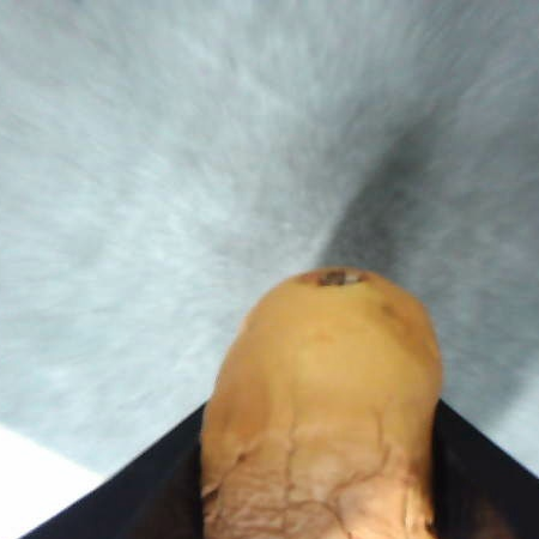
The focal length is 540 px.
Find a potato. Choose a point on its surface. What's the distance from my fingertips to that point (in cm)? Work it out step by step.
Where the fingertips would meet: pixel (321, 415), depth ≈ 12.3 cm
Potato: pixel (322, 419), depth ≈ 8.7 cm
Ahead = object depth − fingertip depth = 8.7 − 12.3 = -3.6 cm
Right of the fingertips ≈ 0.0 cm
Down from the fingertips ≈ -0.8 cm
Distance = √(ahead² + right² + down²) = √((-3.6)² + 0.0² + (-0.8)²) = 3.7 cm
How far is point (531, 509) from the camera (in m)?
0.077
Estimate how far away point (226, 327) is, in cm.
16.4
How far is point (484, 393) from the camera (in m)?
0.160
